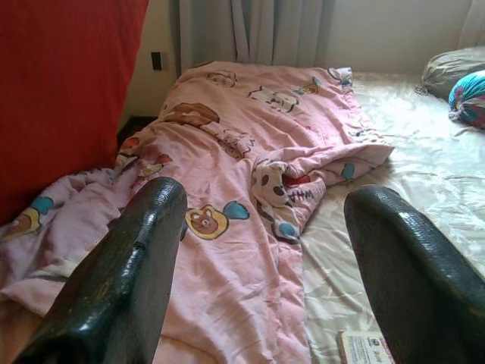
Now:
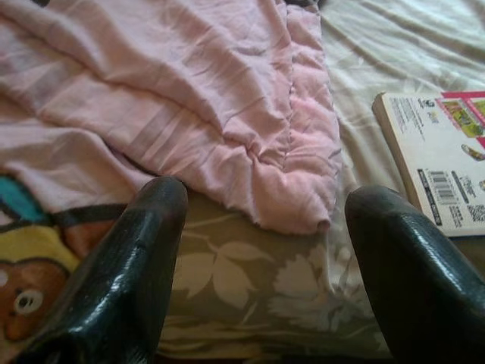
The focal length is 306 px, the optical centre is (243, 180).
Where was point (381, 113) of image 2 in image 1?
[341, 348]
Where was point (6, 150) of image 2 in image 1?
out of view
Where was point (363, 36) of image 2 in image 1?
[333, 265]
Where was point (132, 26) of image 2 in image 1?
[178, 284]
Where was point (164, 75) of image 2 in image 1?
[196, 334]
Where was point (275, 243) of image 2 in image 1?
out of view
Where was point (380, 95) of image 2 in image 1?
[341, 333]
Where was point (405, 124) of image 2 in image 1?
[357, 362]
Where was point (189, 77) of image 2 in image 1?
[211, 330]
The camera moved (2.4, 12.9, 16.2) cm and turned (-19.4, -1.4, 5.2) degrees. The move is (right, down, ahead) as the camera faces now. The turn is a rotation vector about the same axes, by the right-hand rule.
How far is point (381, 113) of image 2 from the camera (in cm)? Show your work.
Match in image 1: (341, 348)
Lens distortion: small
Corrected for the turn = (341, 348) rotated by (19.4, 1.4, -5.2) degrees = (347, 223)
Shift in y = 223 − 113 = 110 px
Pixels from centre = 223 − 180 = 43 px
Depth = (focal length × move down − pixels from centre × move ahead) ÷ shift = (306 × 12.9 − 43 × 16.2) ÷ 110 = (3947.4 − 696.6) ÷ 110 = 3250.8 ÷ 110 = 29.6 cm
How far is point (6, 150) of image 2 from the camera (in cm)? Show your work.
Match in image 1: out of view, so can't triangulate
Estimated depth ≈ 17.4 cm
